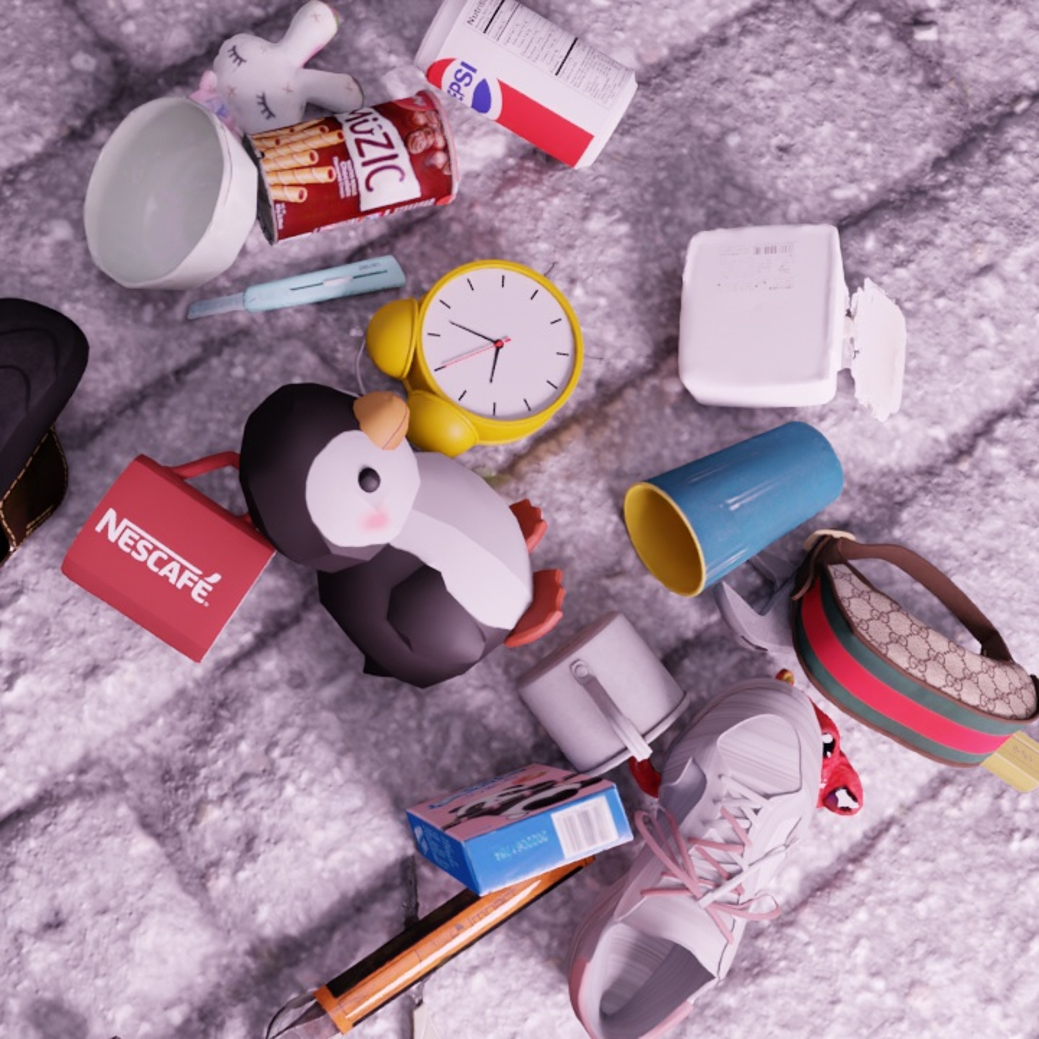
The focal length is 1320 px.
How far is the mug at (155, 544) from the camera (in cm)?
77.5
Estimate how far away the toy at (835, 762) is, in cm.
82.5
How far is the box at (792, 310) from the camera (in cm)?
86.5
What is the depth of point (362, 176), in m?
0.79
